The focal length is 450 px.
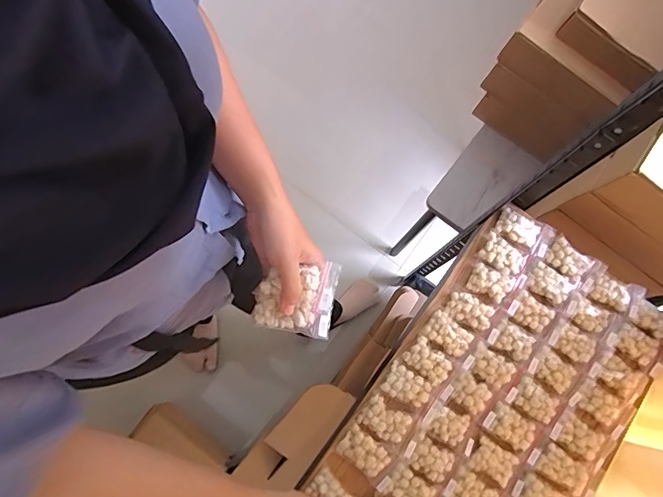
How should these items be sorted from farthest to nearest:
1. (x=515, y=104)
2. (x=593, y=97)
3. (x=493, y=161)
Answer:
(x=493, y=161) → (x=515, y=104) → (x=593, y=97)

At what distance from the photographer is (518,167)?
93.9cm

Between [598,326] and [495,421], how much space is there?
0.622 feet

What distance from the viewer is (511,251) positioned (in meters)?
0.587

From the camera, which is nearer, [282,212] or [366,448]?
[282,212]

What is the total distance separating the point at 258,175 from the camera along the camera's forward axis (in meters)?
0.389

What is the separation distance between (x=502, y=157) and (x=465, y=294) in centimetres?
48.7

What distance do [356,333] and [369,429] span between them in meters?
1.515

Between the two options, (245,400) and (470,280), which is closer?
(470,280)

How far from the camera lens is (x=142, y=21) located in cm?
20.7

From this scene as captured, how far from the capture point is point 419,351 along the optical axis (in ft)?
1.807

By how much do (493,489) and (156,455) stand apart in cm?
38.7

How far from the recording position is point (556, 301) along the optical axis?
584mm

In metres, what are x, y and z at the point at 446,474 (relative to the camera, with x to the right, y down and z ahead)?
(0.136, 0.269, 0.523)

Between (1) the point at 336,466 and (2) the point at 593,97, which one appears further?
(2) the point at 593,97

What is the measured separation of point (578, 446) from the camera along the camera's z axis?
540mm

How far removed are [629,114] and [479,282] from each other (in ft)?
0.851

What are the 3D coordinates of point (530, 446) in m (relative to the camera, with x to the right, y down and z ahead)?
(0.245, 0.244, 0.537)

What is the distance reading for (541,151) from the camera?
836 millimetres

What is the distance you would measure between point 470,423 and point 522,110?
1.848 ft

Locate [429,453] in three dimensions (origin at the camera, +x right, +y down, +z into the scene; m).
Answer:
(0.117, 0.245, 0.526)

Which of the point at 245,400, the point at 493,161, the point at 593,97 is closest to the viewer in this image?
the point at 593,97

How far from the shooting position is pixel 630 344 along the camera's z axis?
57.1 cm
